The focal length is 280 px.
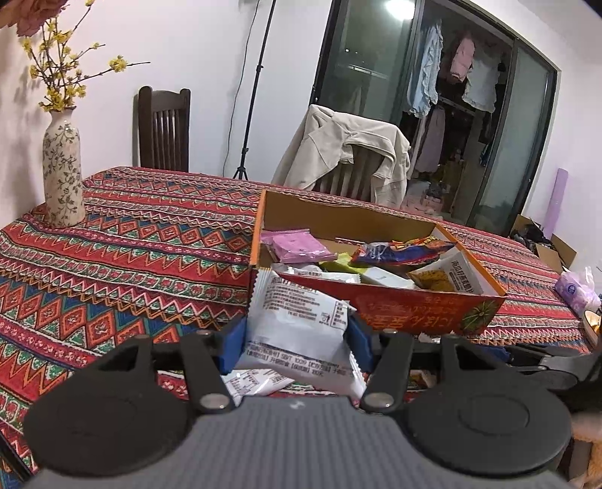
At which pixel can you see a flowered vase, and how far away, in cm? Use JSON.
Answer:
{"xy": [64, 177], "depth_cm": 31.1}

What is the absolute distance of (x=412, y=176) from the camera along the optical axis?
3310 mm

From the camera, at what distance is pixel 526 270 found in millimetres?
587

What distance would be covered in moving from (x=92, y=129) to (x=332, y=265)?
63.8 cm

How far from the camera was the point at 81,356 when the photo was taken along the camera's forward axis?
0.608ft

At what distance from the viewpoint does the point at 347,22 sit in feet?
5.01

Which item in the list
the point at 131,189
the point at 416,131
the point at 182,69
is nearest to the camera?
the point at 131,189

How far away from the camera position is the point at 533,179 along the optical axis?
200.7 cm

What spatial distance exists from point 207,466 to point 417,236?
20.55 inches

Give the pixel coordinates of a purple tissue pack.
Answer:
[576, 293]

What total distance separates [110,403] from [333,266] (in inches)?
13.15

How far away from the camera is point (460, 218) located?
120.05 inches

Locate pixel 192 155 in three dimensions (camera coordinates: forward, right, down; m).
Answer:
(1.278, -0.524, -0.473)

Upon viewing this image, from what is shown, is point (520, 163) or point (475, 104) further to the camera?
point (475, 104)

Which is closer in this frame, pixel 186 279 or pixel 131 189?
pixel 186 279

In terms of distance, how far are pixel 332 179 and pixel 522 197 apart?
227.2 centimetres

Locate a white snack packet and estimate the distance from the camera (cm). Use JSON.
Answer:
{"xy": [297, 316], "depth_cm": 13.4}

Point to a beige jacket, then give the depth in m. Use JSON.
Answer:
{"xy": [346, 158], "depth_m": 1.197}

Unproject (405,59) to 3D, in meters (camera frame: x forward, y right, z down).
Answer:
(1.638, 0.807, -1.432)

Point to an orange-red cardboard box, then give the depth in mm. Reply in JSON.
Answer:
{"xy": [414, 312], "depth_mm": 284}

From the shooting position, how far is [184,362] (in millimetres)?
77

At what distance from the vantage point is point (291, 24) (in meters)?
1.40
